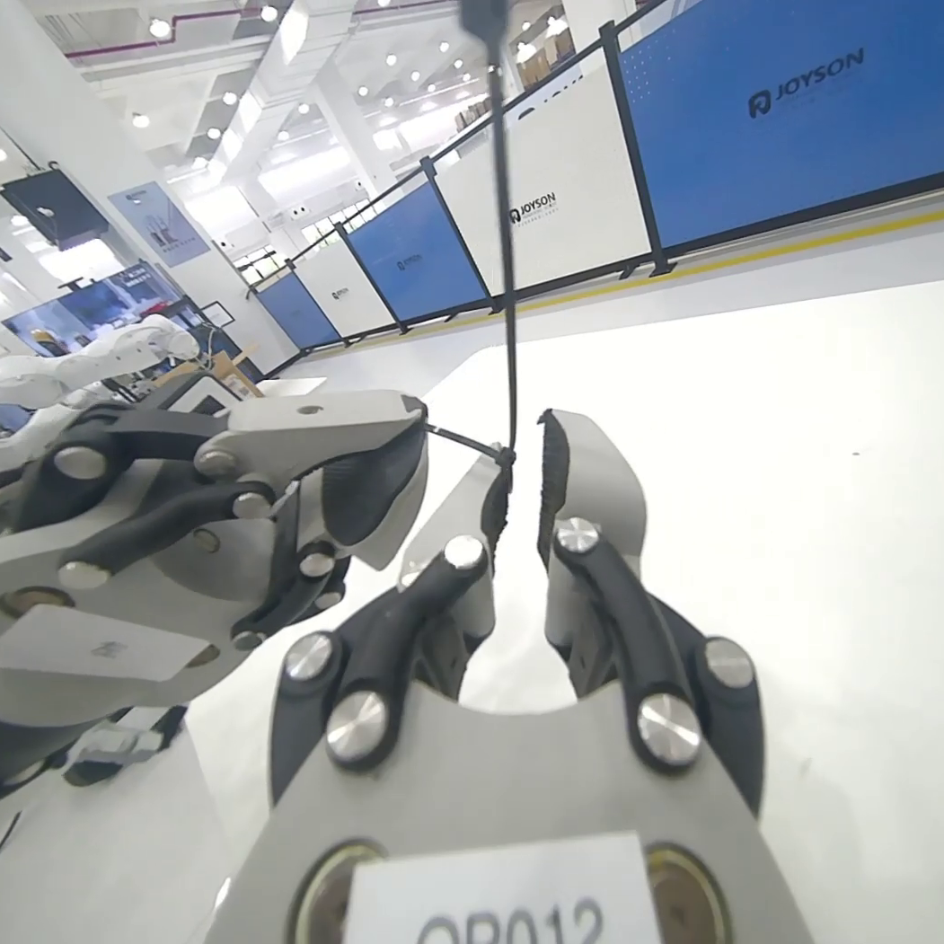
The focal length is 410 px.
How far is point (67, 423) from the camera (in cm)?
8.9
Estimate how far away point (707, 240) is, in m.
2.111
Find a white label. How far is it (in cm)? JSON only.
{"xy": [582, 891], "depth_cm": 4.2}
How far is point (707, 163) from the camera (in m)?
1.888
